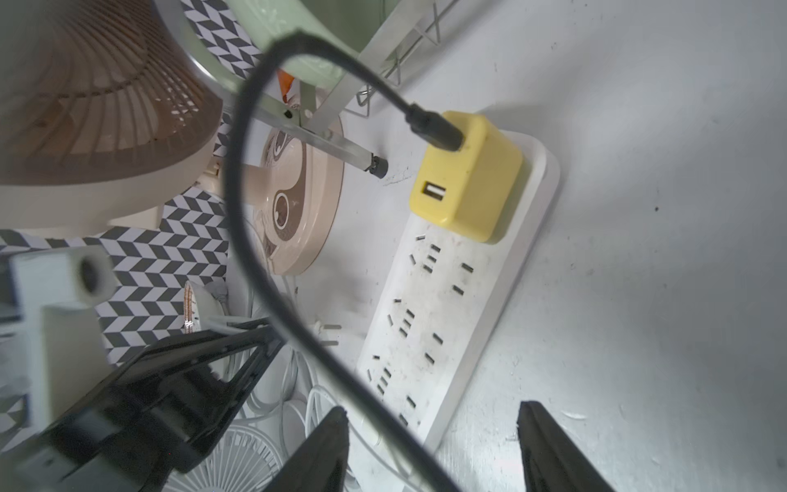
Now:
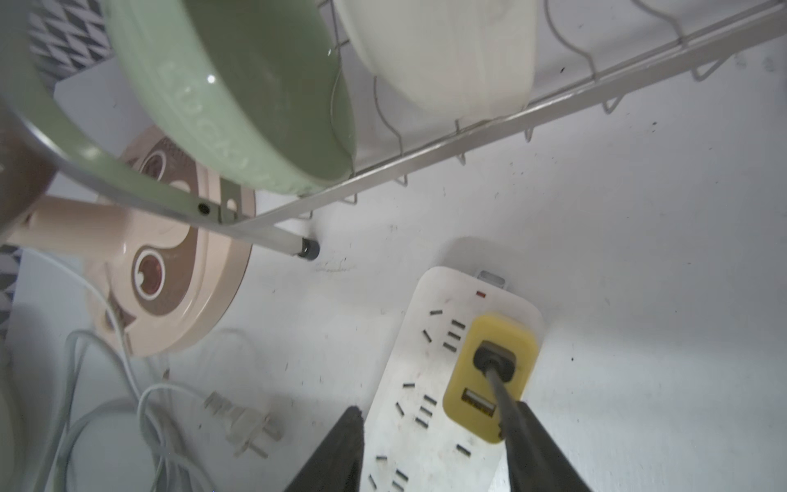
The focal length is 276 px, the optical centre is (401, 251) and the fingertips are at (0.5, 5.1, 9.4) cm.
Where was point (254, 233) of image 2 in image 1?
[332, 143]
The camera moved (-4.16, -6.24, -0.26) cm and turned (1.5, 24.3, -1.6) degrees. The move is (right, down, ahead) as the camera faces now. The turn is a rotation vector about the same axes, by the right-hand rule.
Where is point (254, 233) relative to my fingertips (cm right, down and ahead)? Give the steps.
Same point in image 1: (332, 143)
Lens distortion: small
Corrected for the turn = (332, 143) rotated by (-1.5, -24.3, 1.6) degrees = (189, 123)
Shift in y = 123 - 233 = -110 px
Pixels from centre = 123 - 251 = -128 px
Depth = (focal length * move down - pixels from centre * move ahead) / shift = (276 * (-6.24) - (-128) * (-0.26)) / (-110) = (-1722.24 - 33.28) / (-110) = -1755.52 / (-110) = 16.0 cm
Right of the camera = (x - centre x) * depth / focal length = (254 - 401) * 16.0 / 276 = -8.5 cm
Down from the camera = (y - centre y) * depth / focal length = (233 - 251) * 16.0 / 276 = -1.0 cm
From the fingertips = (right, down, depth) - fingertips = (-8.5, -1.0, 16.0) - (0.5, 5.1, 9.4) = (-9.0, -6.1, 6.6) cm
Would closing now pinch that exact spot? no
